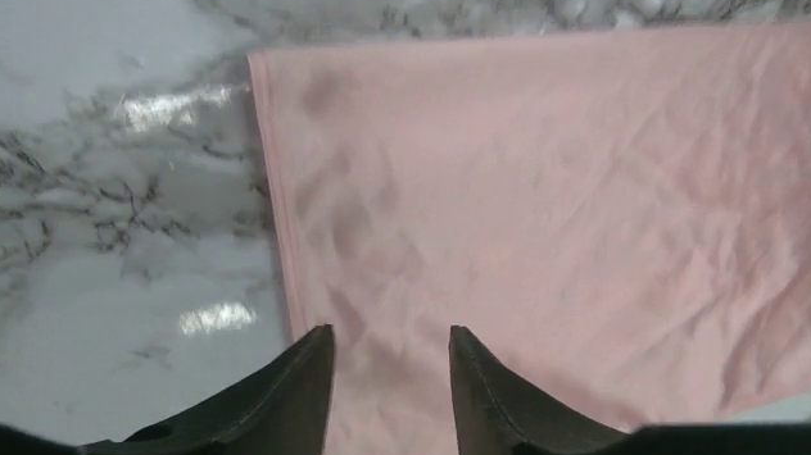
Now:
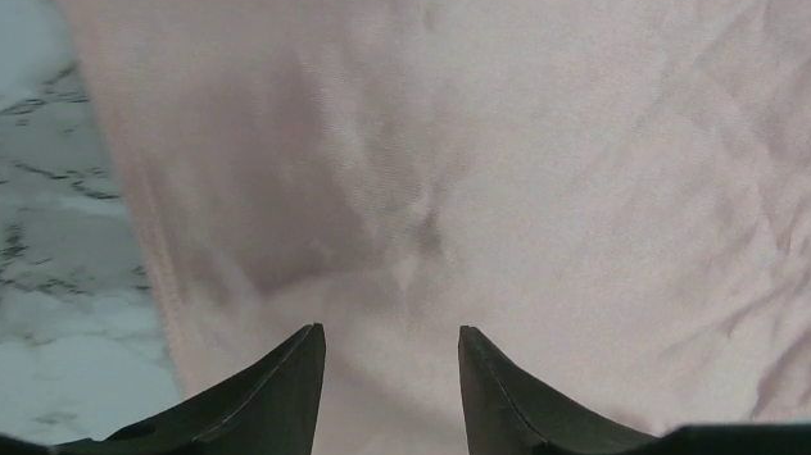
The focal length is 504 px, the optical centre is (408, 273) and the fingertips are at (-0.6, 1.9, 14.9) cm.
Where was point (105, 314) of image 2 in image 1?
[207, 254]
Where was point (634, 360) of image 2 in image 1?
[625, 360]
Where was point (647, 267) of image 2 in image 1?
[622, 285]
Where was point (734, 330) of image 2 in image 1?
[694, 331]
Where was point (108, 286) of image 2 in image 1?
[212, 229]
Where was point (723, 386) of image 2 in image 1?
[696, 379]
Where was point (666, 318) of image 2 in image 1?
[643, 324]
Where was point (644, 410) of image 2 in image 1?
[641, 403]
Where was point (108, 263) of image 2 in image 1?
[215, 210]
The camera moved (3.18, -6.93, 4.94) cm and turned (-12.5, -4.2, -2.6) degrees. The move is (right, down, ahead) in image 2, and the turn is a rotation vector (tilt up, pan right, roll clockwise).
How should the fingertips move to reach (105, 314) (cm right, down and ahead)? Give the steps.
Same point in image 1: (207, 254)
Lens distortion: small
Without the rotation = (207, 254) rotated by (12.5, 4.2, 2.6) degrees = (246, 135)
Shift in y = 135 - 314 = -179 px
Pixels from centre = 135 - 273 = -138 px
Depth = (focal length * move down - pixels from centre * move ahead) / shift = (504 * (-6.93) - (-138) * 4.94) / (-179) = (-3492.72 - (-681.72)) / (-179) = -2811 / (-179) = 15.7 cm
Right of the camera = (x - centre x) * depth / focal length = (105 - 408) * 15.7 / 504 = -9.4 cm
Down from the camera = (y - centre y) * depth / focal length = (314 - 273) * 15.7 / 504 = 1.3 cm
From the fingertips = (right, down, depth) - fingertips = (-9.4, 1.3, 15.7) - (-0.6, 1.9, 14.9) = (-8.8, -0.6, 0.8) cm
Between the fingers? no
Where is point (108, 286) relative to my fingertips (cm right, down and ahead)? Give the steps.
Same point in image 1: (212, 229)
Lens distortion: small
Without the rotation = (212, 229) rotated by (12.5, 4.2, 2.6) degrees = (250, 108)
Shift in y = 108 - 286 = -178 px
Pixels from centre = 108 - 273 = -165 px
Depth = (focal length * move down - pixels from centre * move ahead) / shift = (504 * (-6.93) - (-165) * 4.94) / (-178) = (-3492.72 - (-815.1)) / (-178) = -2677.62 / (-178) = 15.0 cm
Right of the camera = (x - centre x) * depth / focal length = (108 - 408) * 15.0 / 504 = -8.9 cm
Down from the camera = (y - centre y) * depth / focal length = (286 - 273) * 15.0 / 504 = 0.4 cm
From the fingertips = (right, down, depth) - fingertips = (-8.9, 0.4, 15.0) - (-0.6, 1.9, 14.9) = (-8.3, -1.5, 0.1) cm
Between the fingers? no
